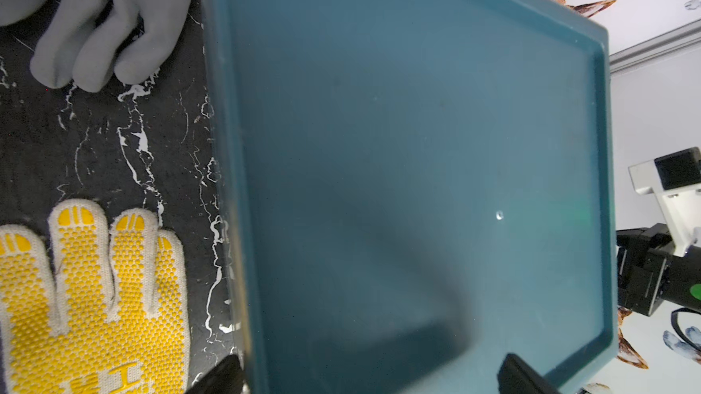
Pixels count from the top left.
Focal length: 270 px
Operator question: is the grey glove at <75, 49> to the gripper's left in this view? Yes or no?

yes

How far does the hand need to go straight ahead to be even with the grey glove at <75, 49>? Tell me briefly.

To be level with the grey glove at <75, 49>, the gripper must still advance 16.0cm.

